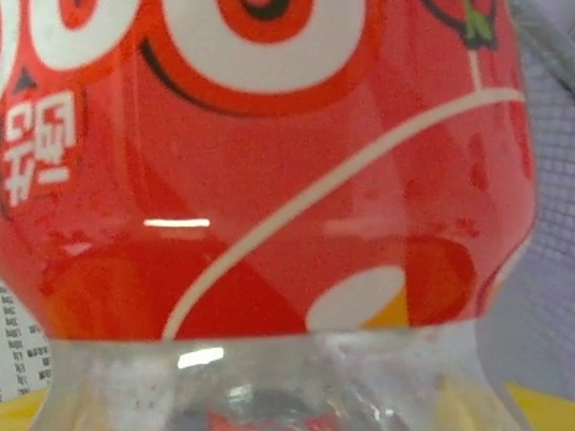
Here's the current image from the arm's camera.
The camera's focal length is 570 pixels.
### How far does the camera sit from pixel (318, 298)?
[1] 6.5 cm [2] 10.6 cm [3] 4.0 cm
1

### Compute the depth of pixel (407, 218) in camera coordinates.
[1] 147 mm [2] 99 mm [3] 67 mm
3

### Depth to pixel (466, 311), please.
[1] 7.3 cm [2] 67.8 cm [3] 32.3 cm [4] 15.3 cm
1

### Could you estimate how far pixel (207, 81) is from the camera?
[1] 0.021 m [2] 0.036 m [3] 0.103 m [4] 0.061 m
4

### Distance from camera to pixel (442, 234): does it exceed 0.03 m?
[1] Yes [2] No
1

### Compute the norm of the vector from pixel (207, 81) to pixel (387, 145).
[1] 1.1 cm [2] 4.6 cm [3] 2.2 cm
3

